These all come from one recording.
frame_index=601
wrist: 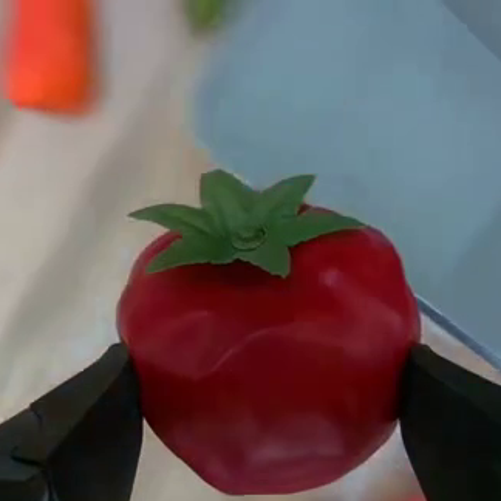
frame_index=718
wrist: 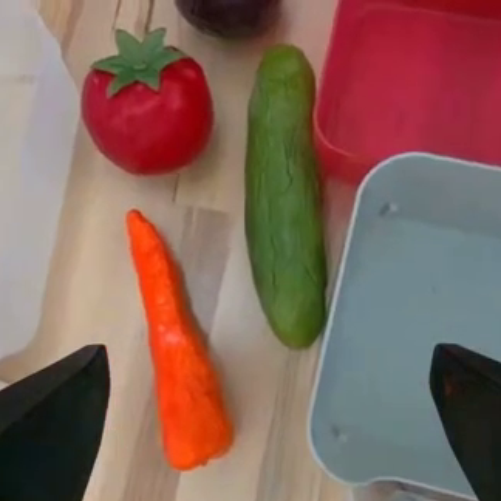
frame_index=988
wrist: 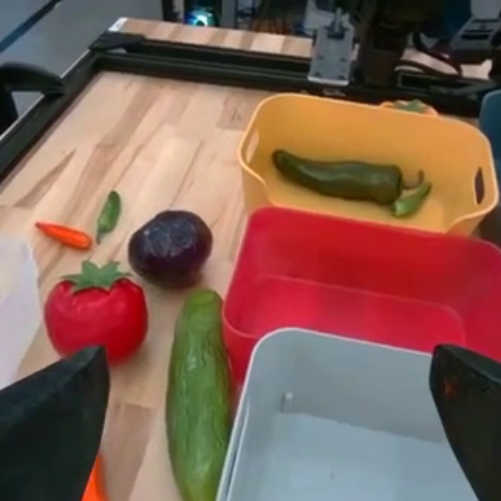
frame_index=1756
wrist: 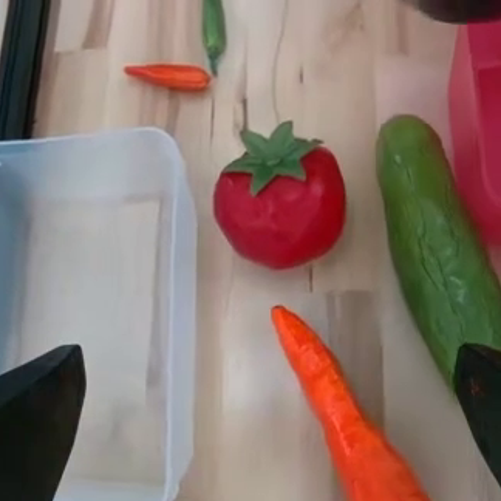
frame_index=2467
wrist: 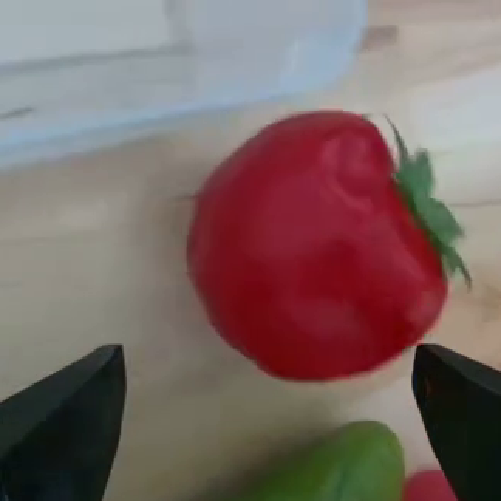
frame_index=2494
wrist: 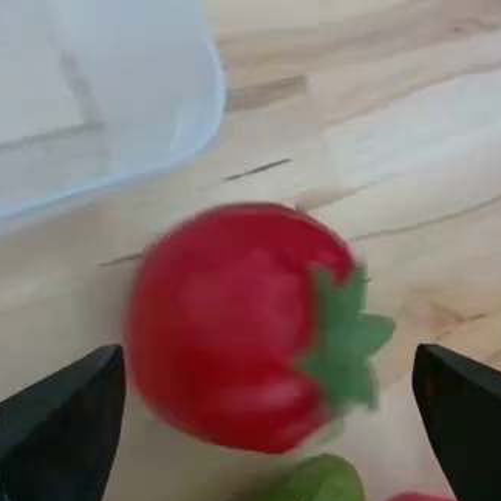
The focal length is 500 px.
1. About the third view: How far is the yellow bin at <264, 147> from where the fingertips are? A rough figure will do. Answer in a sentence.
The gap from the gripper tips to the yellow bin at <264, 147> is around 43 cm.
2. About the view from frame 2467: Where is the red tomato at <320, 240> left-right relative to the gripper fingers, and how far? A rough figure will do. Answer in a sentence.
To be in line with the red tomato at <320, 240>, the fingertips should slide 1 cm to the right.
